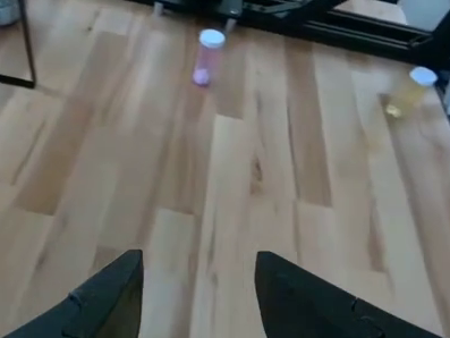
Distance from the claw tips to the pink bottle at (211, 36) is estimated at 14.3 inches.
